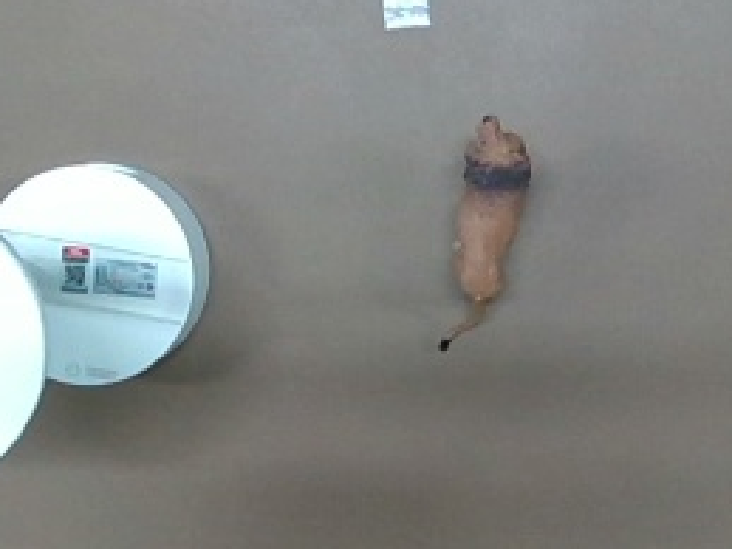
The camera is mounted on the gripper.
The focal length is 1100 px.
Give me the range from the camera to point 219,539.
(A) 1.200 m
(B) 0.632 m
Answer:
(B)
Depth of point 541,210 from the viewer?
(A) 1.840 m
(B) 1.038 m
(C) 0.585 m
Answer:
(C)
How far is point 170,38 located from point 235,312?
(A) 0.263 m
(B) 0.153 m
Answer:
(B)
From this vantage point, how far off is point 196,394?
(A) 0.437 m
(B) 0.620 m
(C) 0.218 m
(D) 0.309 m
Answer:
(B)
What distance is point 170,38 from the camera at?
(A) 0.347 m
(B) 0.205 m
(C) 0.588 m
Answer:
(C)
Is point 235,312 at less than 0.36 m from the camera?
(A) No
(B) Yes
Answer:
(A)
